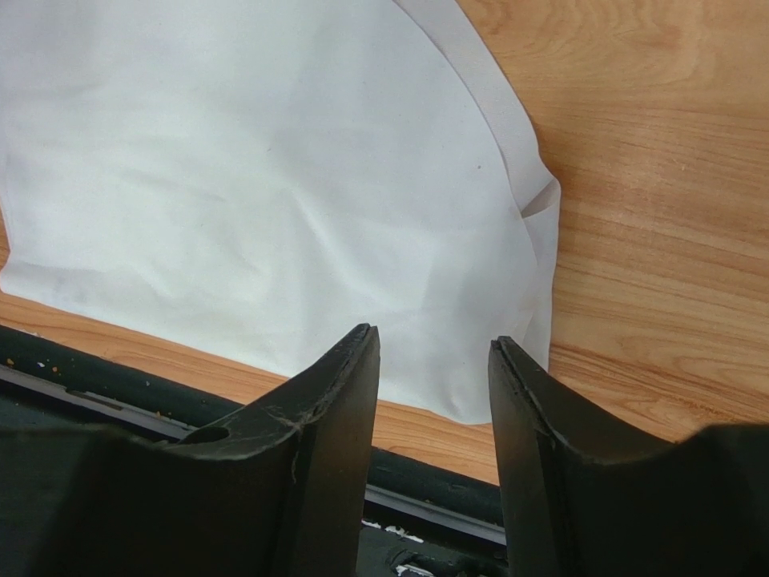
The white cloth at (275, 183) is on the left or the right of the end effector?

left

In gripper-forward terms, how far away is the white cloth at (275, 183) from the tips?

roughly 6.4 centimeters

